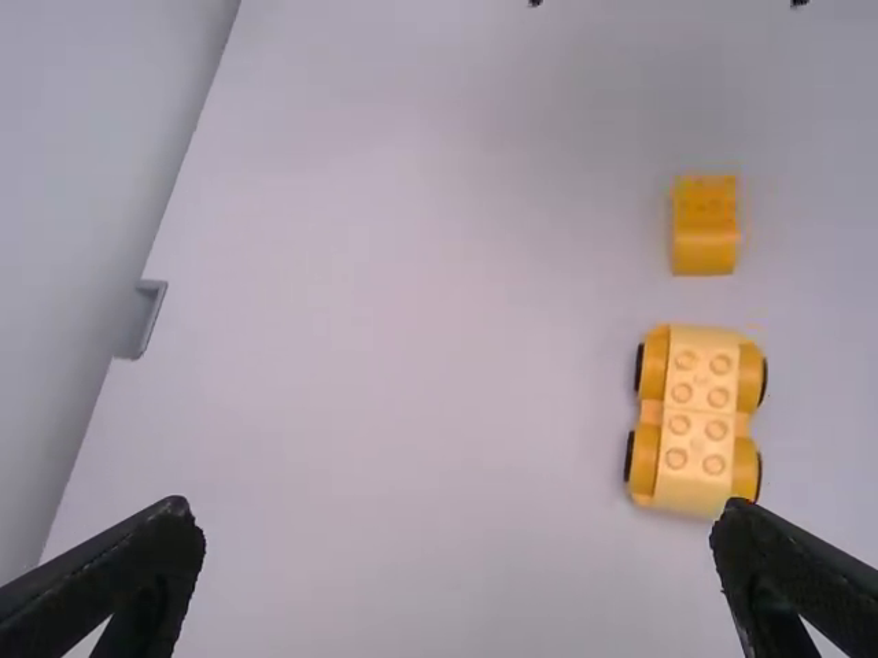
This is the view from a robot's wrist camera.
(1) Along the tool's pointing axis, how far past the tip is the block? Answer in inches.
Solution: 8.6 inches
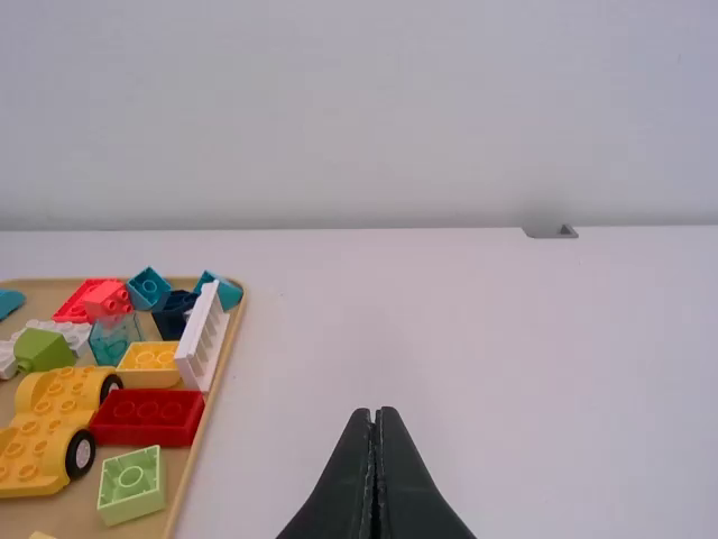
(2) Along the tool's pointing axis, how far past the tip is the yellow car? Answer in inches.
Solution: 5.5 inches
